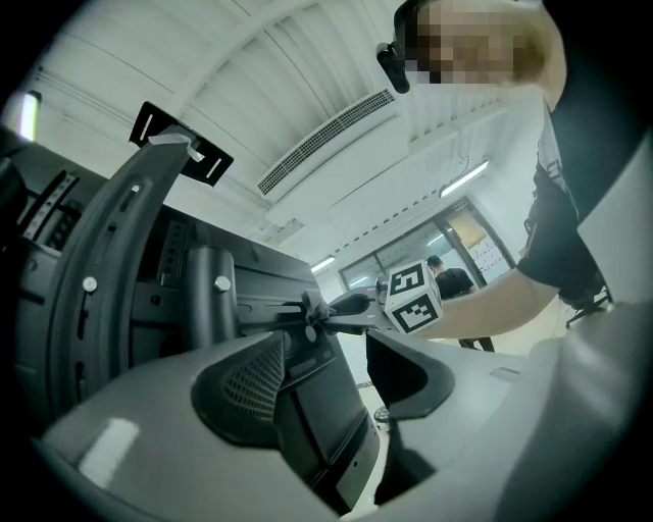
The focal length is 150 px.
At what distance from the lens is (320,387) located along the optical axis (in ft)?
0.97

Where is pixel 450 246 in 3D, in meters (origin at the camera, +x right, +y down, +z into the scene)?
(2.762, -0.239, 2.876)

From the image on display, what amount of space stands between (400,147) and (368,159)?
37.1 centimetres

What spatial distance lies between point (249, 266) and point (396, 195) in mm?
2816

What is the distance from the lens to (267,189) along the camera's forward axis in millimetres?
1260

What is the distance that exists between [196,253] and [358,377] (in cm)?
380.4

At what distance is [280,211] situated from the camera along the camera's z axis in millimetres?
1528

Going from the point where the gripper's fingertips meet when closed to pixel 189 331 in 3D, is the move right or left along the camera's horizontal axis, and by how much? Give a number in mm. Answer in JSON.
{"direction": "left", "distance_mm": 109}

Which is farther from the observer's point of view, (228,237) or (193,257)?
(228,237)

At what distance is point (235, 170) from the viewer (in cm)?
124.5

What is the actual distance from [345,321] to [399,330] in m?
0.09

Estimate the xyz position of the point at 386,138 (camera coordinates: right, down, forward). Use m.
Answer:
(0.546, -1.077, 1.140)

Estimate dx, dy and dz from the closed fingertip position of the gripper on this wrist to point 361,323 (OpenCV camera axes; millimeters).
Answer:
(47, 49, 111)

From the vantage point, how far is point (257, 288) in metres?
0.31

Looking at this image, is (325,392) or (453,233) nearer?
(325,392)

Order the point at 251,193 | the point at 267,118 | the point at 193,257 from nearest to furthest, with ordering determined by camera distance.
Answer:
the point at 193,257
the point at 267,118
the point at 251,193

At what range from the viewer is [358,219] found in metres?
2.79

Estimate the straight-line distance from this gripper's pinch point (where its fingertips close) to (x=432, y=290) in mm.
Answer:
138

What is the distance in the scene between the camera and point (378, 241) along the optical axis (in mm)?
3403

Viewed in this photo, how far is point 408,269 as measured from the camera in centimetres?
22.0

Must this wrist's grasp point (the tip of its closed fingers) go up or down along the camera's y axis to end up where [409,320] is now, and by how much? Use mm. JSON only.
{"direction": "down", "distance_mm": 32}

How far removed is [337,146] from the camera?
3.700ft

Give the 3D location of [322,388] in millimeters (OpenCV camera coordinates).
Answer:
(-7, 309, 296)

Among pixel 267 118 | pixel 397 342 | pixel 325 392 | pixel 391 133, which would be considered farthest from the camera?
pixel 391 133

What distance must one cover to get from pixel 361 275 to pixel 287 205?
8.826 ft

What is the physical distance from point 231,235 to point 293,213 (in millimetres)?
1331

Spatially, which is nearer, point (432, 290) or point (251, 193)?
point (432, 290)
